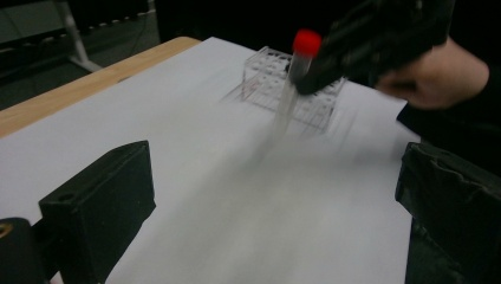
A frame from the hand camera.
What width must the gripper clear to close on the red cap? Roughly 0.021 metres
